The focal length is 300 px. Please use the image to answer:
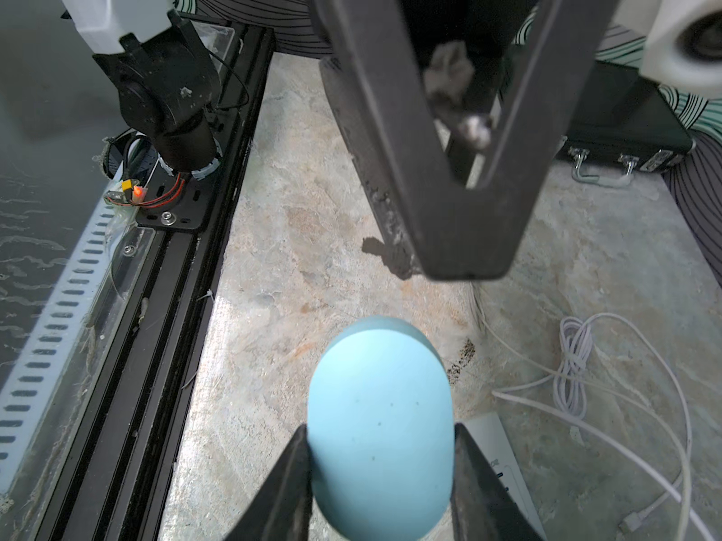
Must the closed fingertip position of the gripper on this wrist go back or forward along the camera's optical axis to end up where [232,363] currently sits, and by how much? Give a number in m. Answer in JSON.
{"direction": "forward", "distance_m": 0.222}

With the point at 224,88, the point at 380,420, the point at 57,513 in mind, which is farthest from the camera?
the point at 224,88

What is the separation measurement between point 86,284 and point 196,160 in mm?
169

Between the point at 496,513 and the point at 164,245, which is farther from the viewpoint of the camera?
the point at 164,245

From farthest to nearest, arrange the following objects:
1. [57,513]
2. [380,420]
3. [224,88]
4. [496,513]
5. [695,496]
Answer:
[224,88]
[695,496]
[57,513]
[380,420]
[496,513]

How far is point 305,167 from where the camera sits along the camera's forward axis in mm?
445

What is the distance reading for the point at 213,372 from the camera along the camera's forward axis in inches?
12.29

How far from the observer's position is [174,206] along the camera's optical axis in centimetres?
37.2

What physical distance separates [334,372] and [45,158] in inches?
20.00

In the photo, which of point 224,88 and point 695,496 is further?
point 224,88

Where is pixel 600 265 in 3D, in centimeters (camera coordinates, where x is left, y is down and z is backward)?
(-35.6, -0.6, -43.4)

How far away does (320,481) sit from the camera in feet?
0.280

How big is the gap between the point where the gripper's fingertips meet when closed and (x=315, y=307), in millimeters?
264

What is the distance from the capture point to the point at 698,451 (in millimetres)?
337

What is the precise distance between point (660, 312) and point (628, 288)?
2.04 inches

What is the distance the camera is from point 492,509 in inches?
2.45

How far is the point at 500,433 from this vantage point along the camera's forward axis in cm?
31.2

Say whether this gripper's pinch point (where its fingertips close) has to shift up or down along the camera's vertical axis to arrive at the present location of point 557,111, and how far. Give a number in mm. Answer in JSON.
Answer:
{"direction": "up", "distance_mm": 73}

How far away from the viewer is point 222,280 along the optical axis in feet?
1.166

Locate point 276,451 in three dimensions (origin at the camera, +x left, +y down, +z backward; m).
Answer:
(0.077, 0.157, -0.289)

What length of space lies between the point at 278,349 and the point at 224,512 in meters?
0.133

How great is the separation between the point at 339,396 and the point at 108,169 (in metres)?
0.448

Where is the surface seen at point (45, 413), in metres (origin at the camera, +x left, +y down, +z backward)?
(0.272, 0.115, -0.278)

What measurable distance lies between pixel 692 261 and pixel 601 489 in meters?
0.391

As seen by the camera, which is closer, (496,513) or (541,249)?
(496,513)

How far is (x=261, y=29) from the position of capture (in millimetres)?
571

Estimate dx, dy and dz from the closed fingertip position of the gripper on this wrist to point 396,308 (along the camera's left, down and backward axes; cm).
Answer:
(-3.8, -0.7, -26.9)
